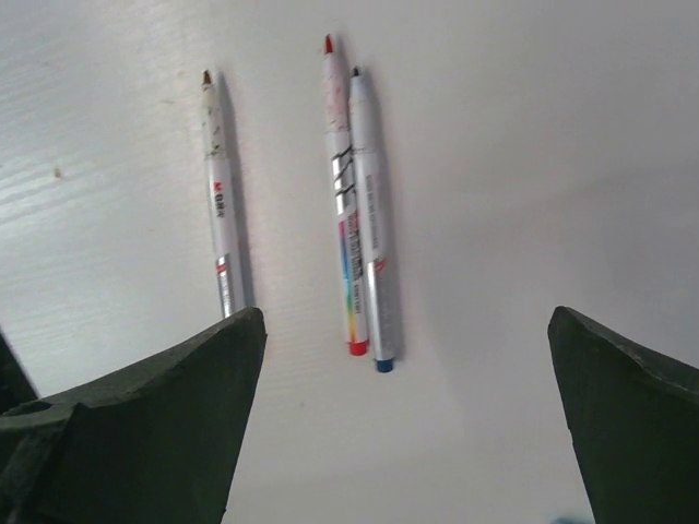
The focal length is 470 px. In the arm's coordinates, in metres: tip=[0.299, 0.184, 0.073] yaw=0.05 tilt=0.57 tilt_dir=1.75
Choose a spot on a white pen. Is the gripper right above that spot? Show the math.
White pen: at (368, 166)
Spot straight below the gripper: (419, 255)
Offset right in the image: about -0.021 m
Offset up in the image: about 0.039 m
Image right, in the arm's axes = (cos(yaw), sin(yaw)) = (cos(0.05), sin(0.05)) = (0.999, 0.050)
Image up, in the arm's axes = (-sin(yaw), cos(yaw)) = (-0.050, 0.999)
Move = offset right * image right + offset up * image up = -0.021 * (0.999, 0.050) + 0.039 * (-0.050, 0.999) = (-0.023, 0.038) m
New position = tip + move = (0.299, 0.184) + (-0.023, 0.038) = (0.276, 0.222) m
Distance to move = sqrt((-0.023)^2 + 0.038^2) = 0.044 m
Lined up (within 0.02 m)? 0.044 >= 0.02, so no
